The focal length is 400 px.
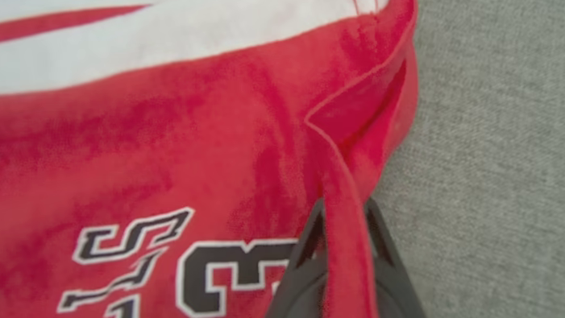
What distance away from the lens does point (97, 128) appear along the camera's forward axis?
0.107 metres

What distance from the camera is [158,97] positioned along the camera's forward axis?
109 mm

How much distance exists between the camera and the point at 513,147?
10.2cm

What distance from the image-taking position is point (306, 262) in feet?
0.255

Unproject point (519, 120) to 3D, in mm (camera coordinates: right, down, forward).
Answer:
(66, -11, 105)

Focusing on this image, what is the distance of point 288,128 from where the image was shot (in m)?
0.102

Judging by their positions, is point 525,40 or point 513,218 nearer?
point 513,218

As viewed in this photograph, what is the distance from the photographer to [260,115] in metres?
0.104

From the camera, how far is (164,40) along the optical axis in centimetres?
11.3

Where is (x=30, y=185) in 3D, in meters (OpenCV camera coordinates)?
(-0.061, 0.007, 0.104)

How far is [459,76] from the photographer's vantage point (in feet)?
0.367

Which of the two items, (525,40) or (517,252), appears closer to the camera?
(517,252)

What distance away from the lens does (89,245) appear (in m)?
0.098

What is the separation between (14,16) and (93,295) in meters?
0.088

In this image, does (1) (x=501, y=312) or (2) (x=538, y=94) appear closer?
(1) (x=501, y=312)

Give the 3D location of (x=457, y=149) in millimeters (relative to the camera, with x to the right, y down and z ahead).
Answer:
(47, -3, 103)

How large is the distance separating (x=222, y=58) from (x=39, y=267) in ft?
0.222

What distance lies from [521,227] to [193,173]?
83 mm

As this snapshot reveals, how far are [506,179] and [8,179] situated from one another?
0.415 ft

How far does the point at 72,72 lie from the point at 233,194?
0.055 m
